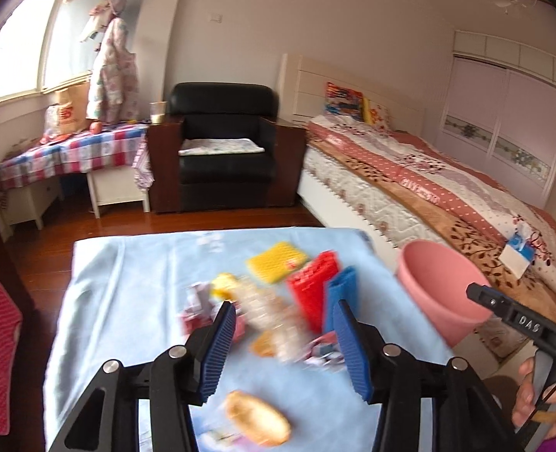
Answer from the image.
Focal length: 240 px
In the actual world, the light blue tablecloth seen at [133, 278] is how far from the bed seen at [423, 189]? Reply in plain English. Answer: The straight-line distance between the light blue tablecloth seen at [133, 278] and the bed seen at [423, 189] is 35.5 in.
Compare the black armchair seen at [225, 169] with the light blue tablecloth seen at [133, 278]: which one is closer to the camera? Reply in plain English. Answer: From the camera's viewpoint, the closer of the black armchair seen at [225, 169] and the light blue tablecloth seen at [133, 278] is the light blue tablecloth.
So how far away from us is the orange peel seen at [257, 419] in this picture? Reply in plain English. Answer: The scene depth at the orange peel seen at [257, 419] is 6.4 in.
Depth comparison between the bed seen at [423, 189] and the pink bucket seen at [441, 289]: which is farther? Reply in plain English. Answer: Of the bed seen at [423, 189] and the pink bucket seen at [441, 289], the more remote from the camera is the bed.
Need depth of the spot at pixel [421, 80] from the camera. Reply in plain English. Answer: In camera coordinates, the spot at pixel [421, 80] has a depth of 81.7 in.
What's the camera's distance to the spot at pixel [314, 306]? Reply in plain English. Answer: The distance from the camera to the spot at pixel [314, 306] comes out to 9.2 in.
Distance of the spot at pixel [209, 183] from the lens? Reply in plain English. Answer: The range from the camera to the spot at pixel [209, 183] is 51.8 in.
